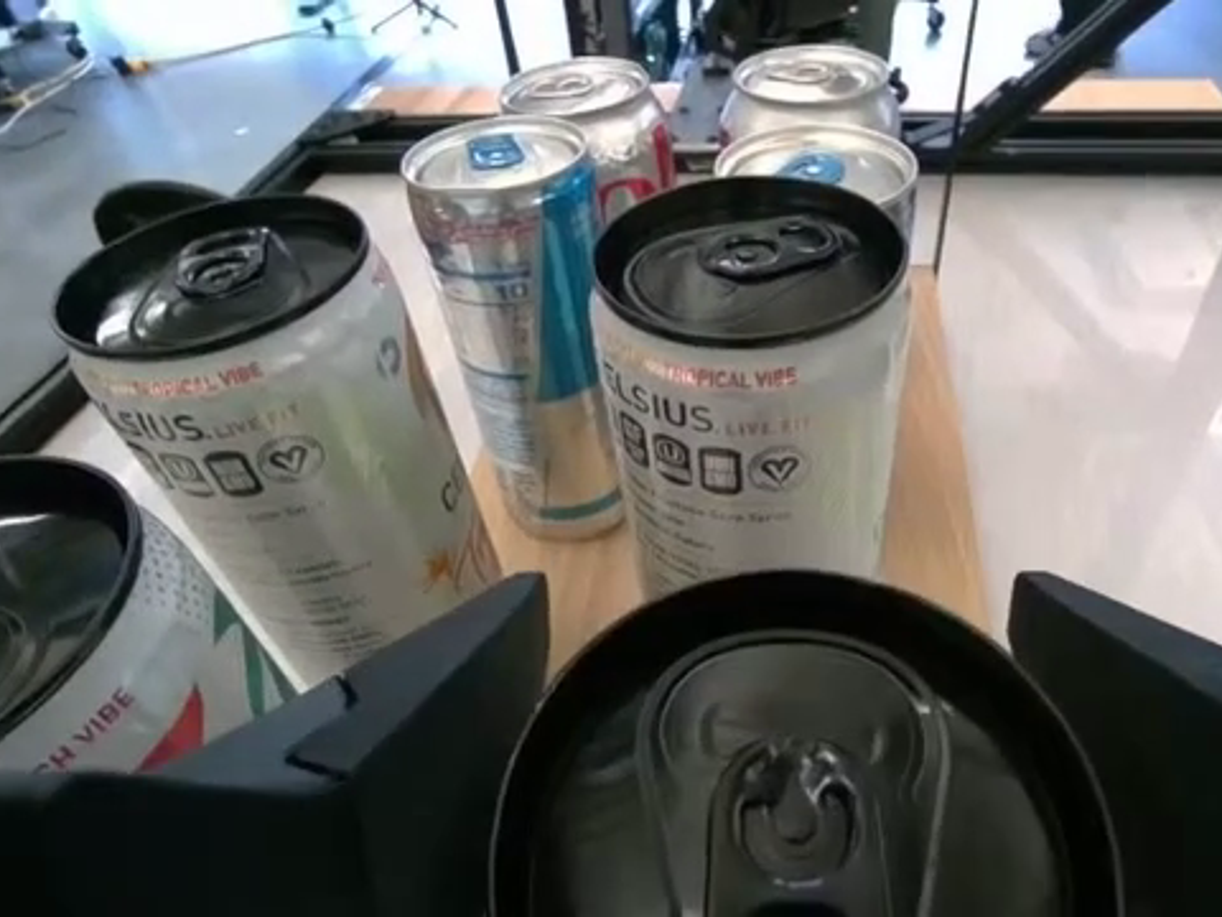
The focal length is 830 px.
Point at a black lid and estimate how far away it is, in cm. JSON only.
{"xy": [744, 263], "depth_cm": 14.9}
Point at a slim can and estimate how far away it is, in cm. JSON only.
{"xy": [77, 661], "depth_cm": 9.6}
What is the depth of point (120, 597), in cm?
10.1
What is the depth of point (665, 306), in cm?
14.6
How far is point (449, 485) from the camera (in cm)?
18.7
